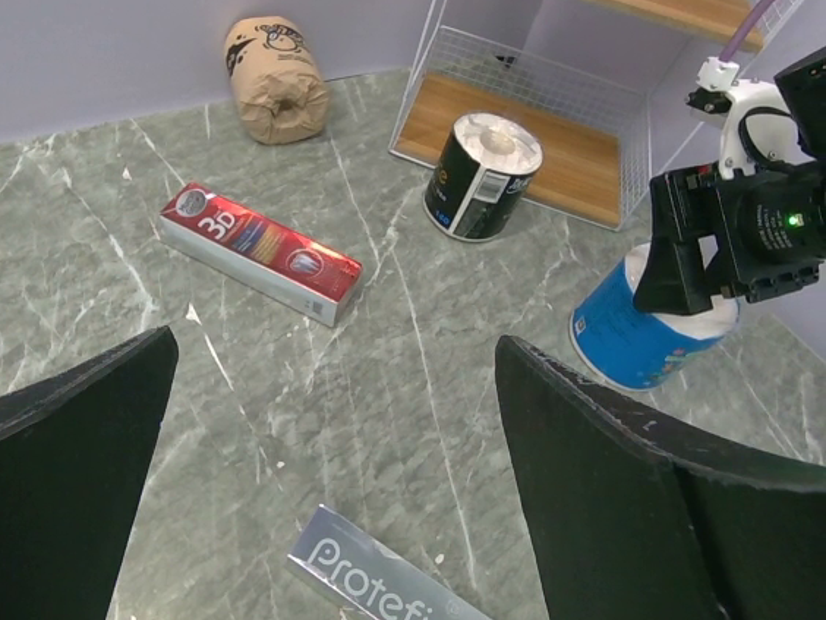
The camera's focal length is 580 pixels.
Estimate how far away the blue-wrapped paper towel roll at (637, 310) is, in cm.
49.4
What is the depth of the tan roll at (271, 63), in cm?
64.8
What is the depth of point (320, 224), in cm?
62.1
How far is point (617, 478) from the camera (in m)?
0.080
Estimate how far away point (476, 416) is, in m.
0.516
